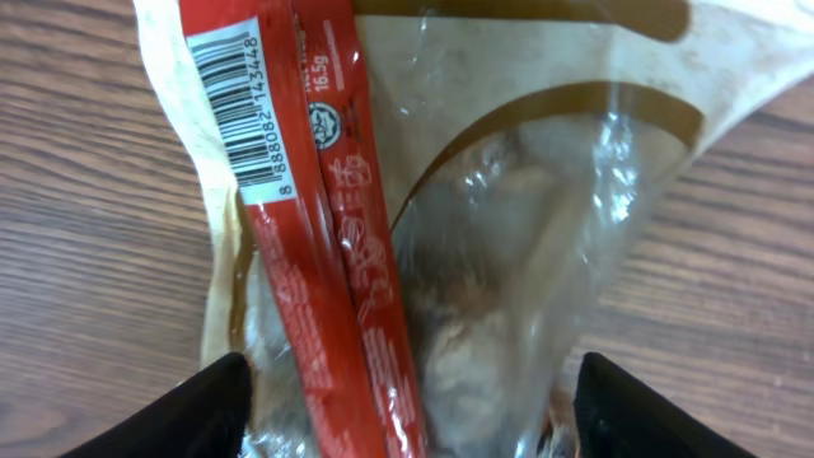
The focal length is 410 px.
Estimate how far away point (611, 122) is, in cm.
9.8
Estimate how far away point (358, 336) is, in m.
0.085
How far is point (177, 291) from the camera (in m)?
0.139
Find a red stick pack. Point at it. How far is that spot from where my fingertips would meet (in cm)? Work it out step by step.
Where the fingertips would meet: at (404, 376), depth ≈ 9.5 cm
Red stick pack: at (335, 71), depth ≈ 7.4 cm
Forward = object depth − fingertip depth = 7.4 − 9.5 = -2.1 cm
Right of the fingertips ≈ -1.2 cm
Down from the fingertips ≈ -6.2 cm
Distance = √(forward² + right² + down²) = √((-2.1)² + (-1.2)² + (-6.2)²) = 6.7 cm
